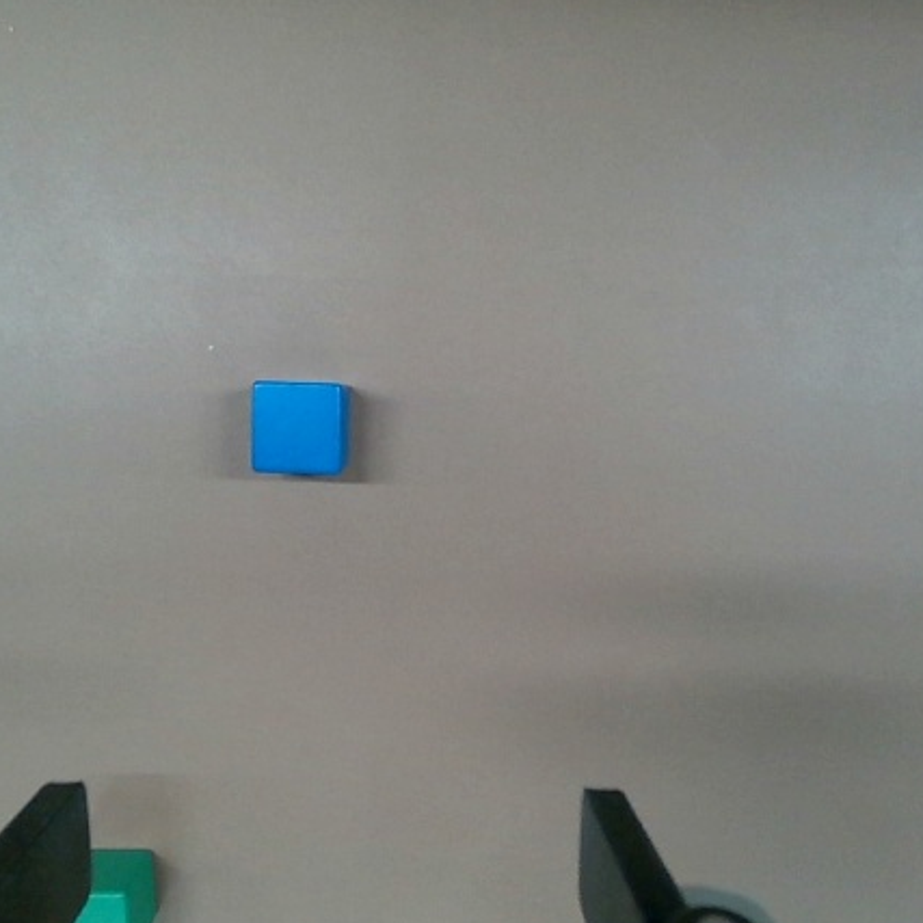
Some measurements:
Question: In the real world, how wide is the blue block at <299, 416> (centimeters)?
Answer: I'd say 5.1 cm.

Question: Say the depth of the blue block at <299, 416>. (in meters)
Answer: About 0.453 m.

